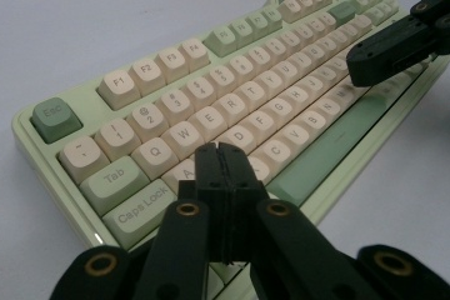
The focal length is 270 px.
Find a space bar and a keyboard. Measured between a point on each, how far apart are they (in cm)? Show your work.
Space bar: pixel (300, 178), depth ≈ 14.1 cm
Keyboard: pixel (246, 86), depth ≈ 17.1 cm
Offset across the image ≈ 5.8 cm
Depth offset = 17.1 - 14.1 = 3.0 cm
Straight-line distance = √(offset across the image² + depth offset²) = √(5.8² + 3.0²) = 6.5 cm
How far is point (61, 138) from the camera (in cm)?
13.5
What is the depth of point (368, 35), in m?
0.237
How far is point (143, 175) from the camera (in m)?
0.129
